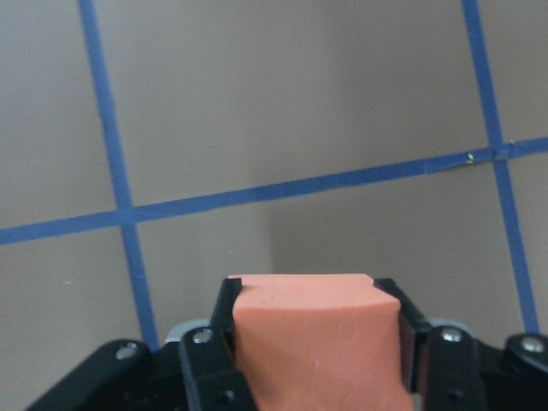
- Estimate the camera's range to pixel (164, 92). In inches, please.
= 10.1
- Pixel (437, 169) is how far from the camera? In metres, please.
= 0.259
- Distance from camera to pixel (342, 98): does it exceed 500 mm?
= nope
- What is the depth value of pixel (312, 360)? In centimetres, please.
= 12.4
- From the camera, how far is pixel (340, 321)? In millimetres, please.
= 127
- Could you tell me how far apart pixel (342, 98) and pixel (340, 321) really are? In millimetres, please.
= 170
